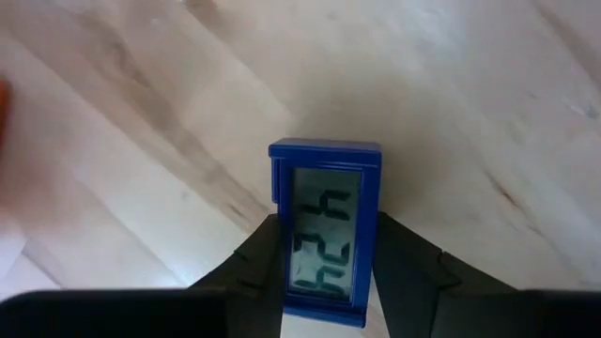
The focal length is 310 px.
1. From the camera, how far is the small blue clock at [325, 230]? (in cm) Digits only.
9.7
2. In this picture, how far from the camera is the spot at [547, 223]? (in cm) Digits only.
9.6
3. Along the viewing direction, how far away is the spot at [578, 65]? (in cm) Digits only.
8.5
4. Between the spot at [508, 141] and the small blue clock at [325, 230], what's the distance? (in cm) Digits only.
6.3
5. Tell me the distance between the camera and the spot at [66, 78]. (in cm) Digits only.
12.0
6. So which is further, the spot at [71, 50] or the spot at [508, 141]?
spot at [71, 50]
